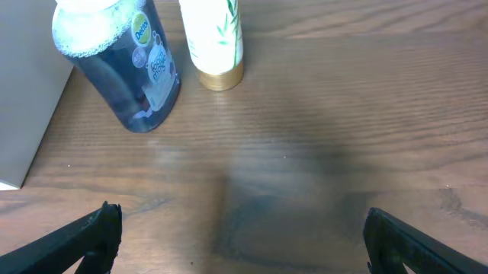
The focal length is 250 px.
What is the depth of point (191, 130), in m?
0.221
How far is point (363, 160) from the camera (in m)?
0.199
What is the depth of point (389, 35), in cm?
27.2
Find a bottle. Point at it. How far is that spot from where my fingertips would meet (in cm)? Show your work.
Where the fingertips would meet: pixel (241, 226), depth ≈ 9.5 cm
Bottle: pixel (210, 15), depth ≈ 17.7 cm
Ahead = object depth − fingertip depth = 17.7 − 9.5 = 8.2 cm
Right of the fingertips ≈ -2.2 cm
Down from the fingertips ≈ -12.2 cm
Total distance = √(ahead² + right² + down²) = √(8.2² + (-2.2)² + (-12.2)²) = 14.9 cm
